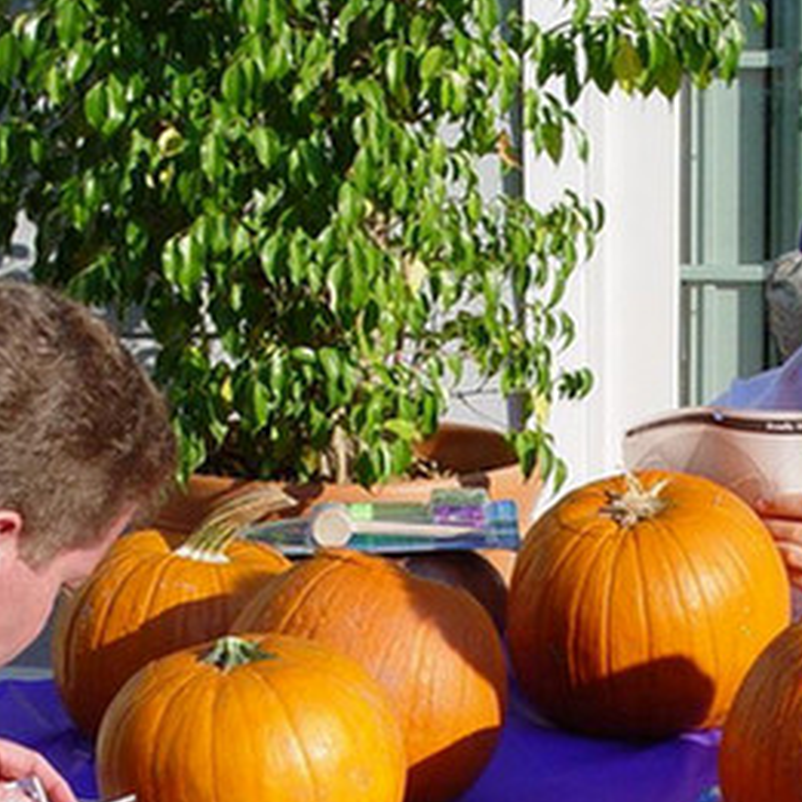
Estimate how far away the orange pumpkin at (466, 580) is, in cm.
269.3
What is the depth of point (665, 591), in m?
2.465
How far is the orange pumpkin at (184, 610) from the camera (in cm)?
249.7
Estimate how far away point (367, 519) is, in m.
2.762
